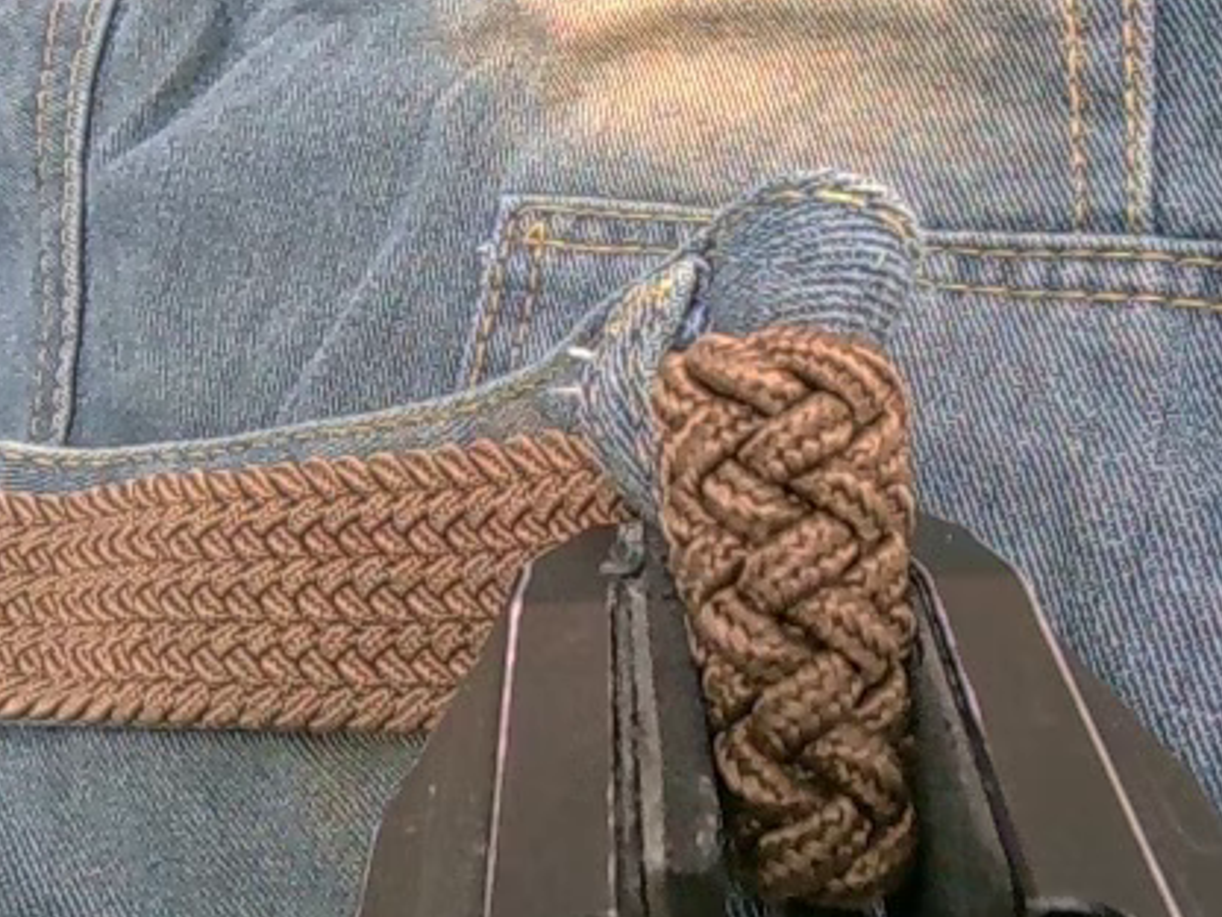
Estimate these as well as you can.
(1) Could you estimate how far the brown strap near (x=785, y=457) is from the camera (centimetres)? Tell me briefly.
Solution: The brown strap near (x=785, y=457) lies at roughly 7 centimetres from the camera.
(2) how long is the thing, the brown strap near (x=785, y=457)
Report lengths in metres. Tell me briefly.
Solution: The longest visible dimension of the brown strap near (x=785, y=457) is 0.04 metres.
